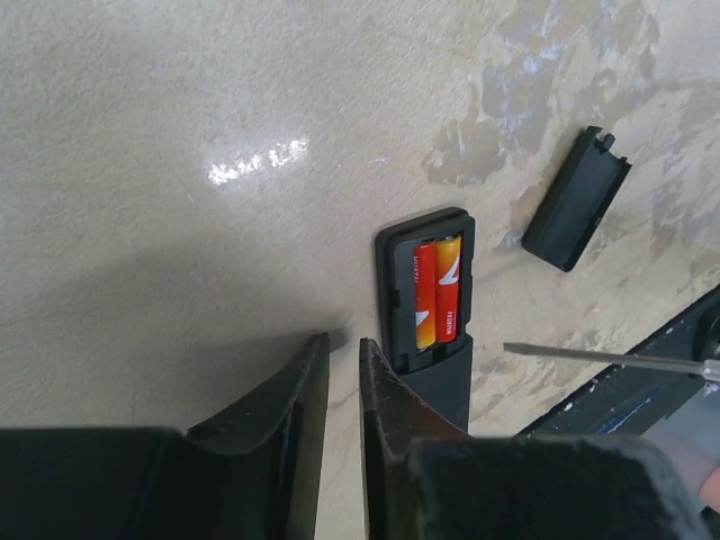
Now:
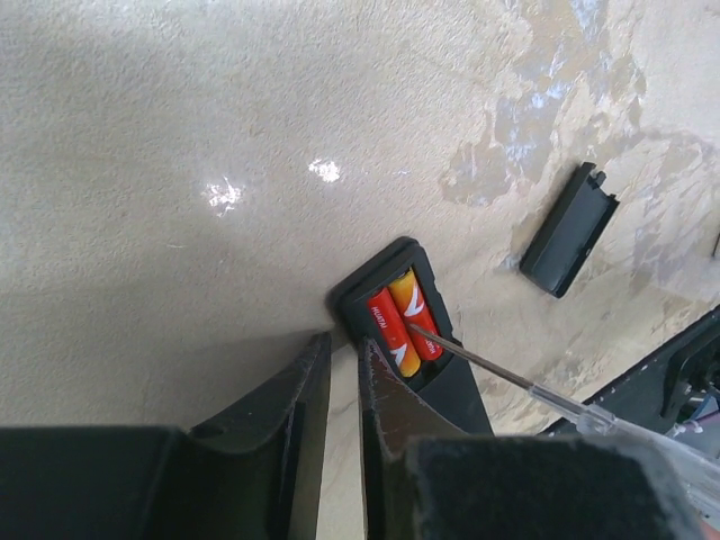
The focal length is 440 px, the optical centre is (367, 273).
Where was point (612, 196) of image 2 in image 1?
[623, 159]
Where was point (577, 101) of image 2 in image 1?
[577, 60]
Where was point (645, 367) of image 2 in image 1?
[670, 330]
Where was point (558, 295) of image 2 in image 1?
[567, 268]
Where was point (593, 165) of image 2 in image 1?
[599, 129]
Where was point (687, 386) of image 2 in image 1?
[718, 346]
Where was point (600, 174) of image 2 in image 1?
[608, 137]
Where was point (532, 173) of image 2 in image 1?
[530, 144]
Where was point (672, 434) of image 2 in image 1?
[703, 393]
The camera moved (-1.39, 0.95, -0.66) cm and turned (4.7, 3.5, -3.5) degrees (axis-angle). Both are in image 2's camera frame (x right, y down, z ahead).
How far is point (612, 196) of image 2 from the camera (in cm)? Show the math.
Match in image 1: (623, 159)
Lens distortion: small
Corrected for the turn = (623, 159) rotated by (-4.7, -3.5, 3.5) degrees = (590, 214)
Parallax in x = 590 - 612 = -22 px
Pixels from centre = 590 - 367 = 223 px
Depth = (focal length * move right - pixels from centre * move ahead) / parallax = (440 * (-1.39) - 223 * (-0.66)) / (-22) = (-611.6 - (-147.18)) / (-22) = -464.42 / (-22) = 21.1 cm
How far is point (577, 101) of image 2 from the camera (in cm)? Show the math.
Match in image 1: (577, 60)
Lens distortion: small
Corrected for the turn = (577, 60) rotated by (-4.7, -3.5, 3.5) degrees = (549, 119)
Parallax in x = 549 - 577 = -28 px
Pixels from centre = 549 - 367 = 182 px
Depth = (focal length * move right - pixels from centre * move ahead) / parallax = (440 * (-1.39) - 182 * (-0.66)) / (-28) = (-611.6 - (-120.12)) / (-28) = -491.48 / (-28) = 17.6 cm
